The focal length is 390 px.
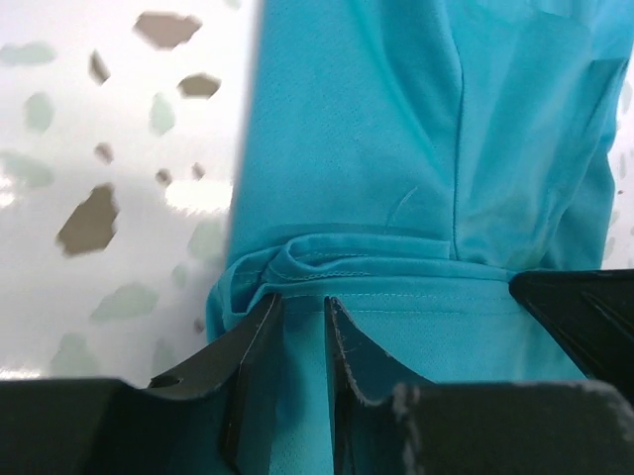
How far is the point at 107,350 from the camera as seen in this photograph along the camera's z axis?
128mm

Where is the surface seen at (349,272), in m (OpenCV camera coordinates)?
(0.011, 0.013, 0.160)

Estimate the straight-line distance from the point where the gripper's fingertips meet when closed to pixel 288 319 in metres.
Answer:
0.010

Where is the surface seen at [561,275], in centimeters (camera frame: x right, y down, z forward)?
(11.4, 1.7, 18.3)

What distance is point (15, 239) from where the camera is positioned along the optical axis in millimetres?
115

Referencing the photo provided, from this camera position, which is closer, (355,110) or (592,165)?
(355,110)

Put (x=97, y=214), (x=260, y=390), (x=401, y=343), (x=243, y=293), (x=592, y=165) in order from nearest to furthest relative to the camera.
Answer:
(x=260, y=390)
(x=97, y=214)
(x=243, y=293)
(x=401, y=343)
(x=592, y=165)

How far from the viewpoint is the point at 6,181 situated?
4.48 inches

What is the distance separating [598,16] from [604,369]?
0.676 ft

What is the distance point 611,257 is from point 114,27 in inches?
12.35

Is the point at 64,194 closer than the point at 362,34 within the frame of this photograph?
Yes

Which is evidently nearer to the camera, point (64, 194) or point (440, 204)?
point (64, 194)

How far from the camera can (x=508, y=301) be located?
198mm

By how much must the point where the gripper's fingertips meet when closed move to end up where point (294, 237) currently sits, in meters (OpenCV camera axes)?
(-0.003, -0.025, 0.005)

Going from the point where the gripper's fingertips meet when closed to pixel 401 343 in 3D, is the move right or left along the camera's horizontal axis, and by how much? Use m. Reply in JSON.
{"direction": "right", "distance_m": 0.043}

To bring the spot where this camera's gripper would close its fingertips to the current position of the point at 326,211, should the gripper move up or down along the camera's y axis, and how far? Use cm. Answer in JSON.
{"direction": "up", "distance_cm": 3.6}

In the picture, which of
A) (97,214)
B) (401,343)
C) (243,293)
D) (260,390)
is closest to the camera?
(260,390)

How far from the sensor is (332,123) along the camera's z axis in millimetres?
158

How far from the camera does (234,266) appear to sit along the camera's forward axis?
0.464 ft

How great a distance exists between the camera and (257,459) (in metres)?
0.102

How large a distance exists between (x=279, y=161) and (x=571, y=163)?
17.2 centimetres

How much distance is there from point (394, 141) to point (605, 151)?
0.154 m

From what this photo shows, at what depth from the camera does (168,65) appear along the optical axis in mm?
132

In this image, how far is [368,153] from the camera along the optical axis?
0.537ft

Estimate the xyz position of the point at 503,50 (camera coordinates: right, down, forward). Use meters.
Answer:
(0.093, -0.098, 0.197)

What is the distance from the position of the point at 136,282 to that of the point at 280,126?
0.078 m

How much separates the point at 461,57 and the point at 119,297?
0.583 ft
